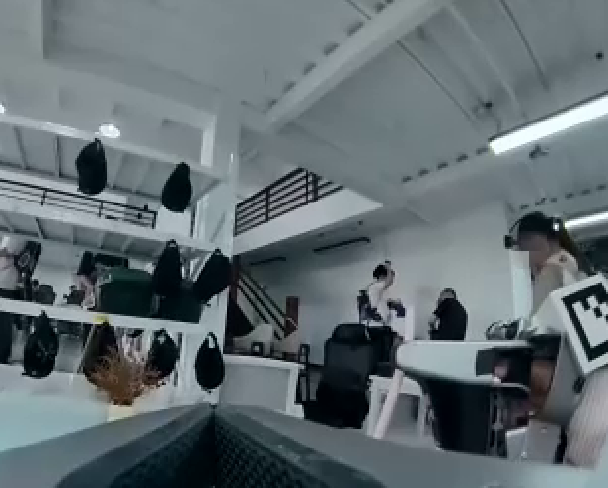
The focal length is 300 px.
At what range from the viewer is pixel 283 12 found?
1688 mm

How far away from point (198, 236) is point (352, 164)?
2053 mm

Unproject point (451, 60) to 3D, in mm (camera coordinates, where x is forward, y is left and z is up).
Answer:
(2051, -1139, 1312)

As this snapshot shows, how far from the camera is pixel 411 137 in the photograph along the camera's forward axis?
301.6 centimetres

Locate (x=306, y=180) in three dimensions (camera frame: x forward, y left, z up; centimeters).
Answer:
(529.6, -7.3, 110.0)

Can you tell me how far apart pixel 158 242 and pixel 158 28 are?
1.53 meters

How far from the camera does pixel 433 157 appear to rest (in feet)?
10.95

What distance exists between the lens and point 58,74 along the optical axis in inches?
57.64

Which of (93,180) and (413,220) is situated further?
(413,220)

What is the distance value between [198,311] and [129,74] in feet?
5.93

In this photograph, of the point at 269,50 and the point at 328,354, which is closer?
the point at 269,50

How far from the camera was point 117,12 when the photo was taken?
141.4 centimetres

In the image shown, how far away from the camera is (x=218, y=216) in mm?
1983

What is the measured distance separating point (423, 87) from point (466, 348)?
2639 millimetres

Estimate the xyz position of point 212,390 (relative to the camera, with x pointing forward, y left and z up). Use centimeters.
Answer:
(125.3, 39.8, -69.0)

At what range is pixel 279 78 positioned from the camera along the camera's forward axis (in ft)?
7.34

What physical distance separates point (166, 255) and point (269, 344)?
4.953 ft

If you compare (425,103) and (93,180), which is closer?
(93,180)

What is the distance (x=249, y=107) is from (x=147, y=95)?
89.7 centimetres

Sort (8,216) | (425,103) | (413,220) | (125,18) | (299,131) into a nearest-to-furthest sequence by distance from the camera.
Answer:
(8,216)
(125,18)
(425,103)
(299,131)
(413,220)

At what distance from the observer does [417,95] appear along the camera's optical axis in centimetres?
243.3

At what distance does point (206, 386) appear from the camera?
1.25 metres

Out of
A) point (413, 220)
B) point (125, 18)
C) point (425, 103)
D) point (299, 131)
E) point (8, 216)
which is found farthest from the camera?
point (413, 220)
